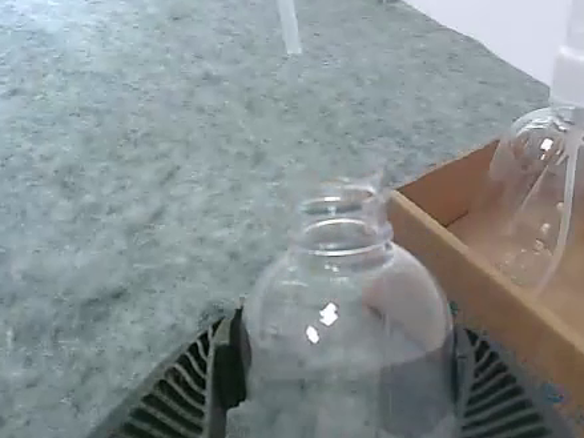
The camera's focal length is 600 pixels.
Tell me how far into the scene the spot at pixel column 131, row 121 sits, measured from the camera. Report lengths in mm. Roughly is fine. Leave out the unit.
352
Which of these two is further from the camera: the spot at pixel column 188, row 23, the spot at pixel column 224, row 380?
spot at pixel column 188, row 23
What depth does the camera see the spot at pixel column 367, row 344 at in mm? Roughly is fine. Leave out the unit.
114
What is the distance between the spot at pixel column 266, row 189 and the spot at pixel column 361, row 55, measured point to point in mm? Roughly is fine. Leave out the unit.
197
